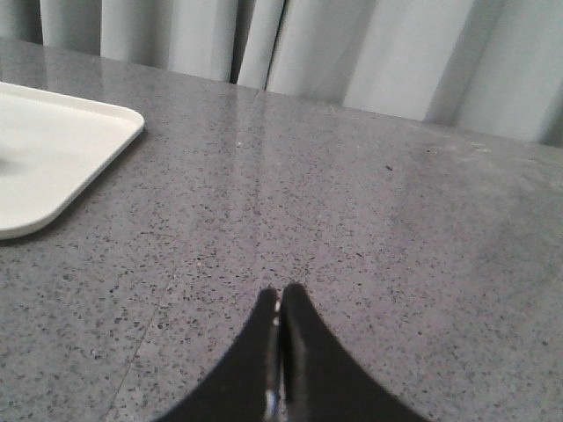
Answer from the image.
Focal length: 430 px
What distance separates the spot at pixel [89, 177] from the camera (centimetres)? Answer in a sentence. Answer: The camera sees the spot at pixel [89, 177] at a depth of 31.7 cm.
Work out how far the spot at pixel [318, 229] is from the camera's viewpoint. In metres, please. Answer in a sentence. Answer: The camera sees the spot at pixel [318, 229] at a depth of 0.339 m.
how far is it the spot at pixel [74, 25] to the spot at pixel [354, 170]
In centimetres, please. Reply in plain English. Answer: Straight-line distance, the spot at pixel [74, 25] to the spot at pixel [354, 170]: 46.7 cm.
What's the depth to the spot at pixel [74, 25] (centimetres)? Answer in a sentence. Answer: The depth of the spot at pixel [74, 25] is 62.7 cm.
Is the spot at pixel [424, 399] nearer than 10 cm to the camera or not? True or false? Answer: False
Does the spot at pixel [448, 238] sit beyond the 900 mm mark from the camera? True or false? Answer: False
